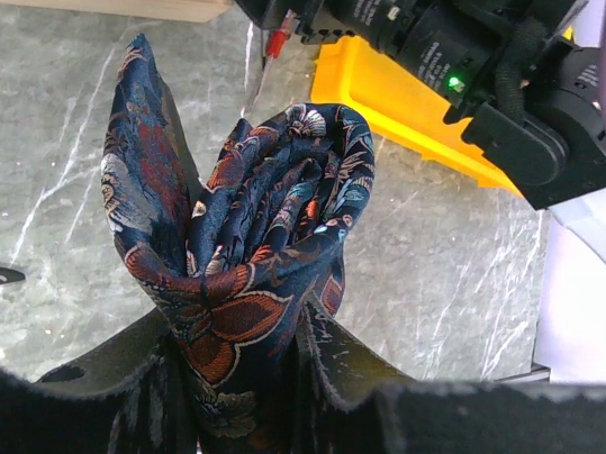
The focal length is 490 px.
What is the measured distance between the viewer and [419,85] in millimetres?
582

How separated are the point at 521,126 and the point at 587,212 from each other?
2.72 inches

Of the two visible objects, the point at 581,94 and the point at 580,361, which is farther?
the point at 580,361

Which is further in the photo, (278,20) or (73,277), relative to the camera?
(73,277)

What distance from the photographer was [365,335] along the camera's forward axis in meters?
0.569

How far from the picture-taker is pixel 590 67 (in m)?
0.264

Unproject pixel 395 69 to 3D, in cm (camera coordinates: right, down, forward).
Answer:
(10.2, -17.7, 55.3)

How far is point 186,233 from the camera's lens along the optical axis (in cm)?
12.0

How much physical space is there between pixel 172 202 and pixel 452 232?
1.916 ft

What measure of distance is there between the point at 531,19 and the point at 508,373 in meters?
0.668

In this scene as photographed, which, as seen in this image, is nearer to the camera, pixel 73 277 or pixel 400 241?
pixel 73 277

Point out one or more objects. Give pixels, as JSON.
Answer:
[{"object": "rolled tie", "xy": [255, 212]}]

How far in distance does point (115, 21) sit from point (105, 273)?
195mm

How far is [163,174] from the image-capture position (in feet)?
0.380

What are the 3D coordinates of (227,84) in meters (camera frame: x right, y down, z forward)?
(-0.067, -0.126, 0.426)

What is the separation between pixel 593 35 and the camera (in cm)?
79.7

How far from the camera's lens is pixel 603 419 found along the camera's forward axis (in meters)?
0.034

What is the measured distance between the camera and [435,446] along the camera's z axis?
3.2 cm
